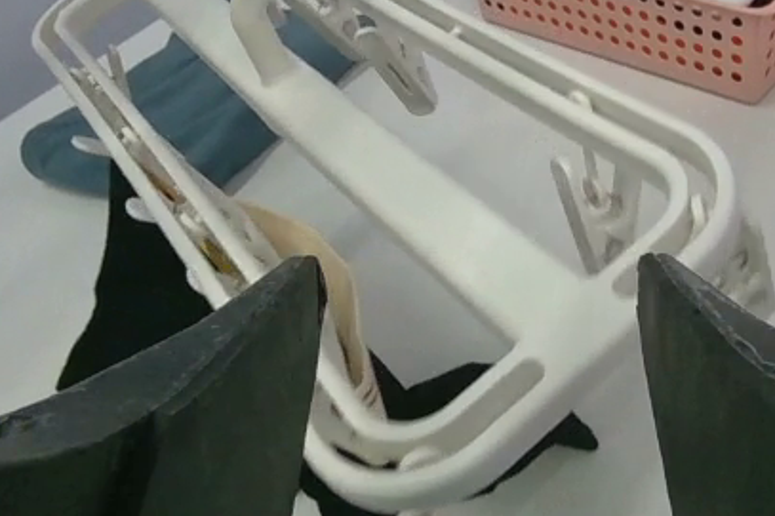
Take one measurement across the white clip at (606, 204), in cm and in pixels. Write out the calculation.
True span ≈ 2.4 cm
Endpoints: (568, 218), (638, 193)
Span in the image = √((638 − 568)² + (218 − 193)²) = 74 px
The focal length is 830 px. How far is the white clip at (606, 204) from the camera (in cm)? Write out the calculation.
Depth = focal length × true span ÷ span in the image = 830 × 2.4 ÷ 74 = 26.9 cm
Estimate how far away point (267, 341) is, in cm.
11.2
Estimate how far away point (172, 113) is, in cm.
65.9
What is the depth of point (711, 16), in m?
0.559
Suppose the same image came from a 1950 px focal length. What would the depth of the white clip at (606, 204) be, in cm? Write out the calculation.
Depth = focal length × true span ÷ span in the image = 1950 × 2.4 ÷ 74 = 63.2 cm
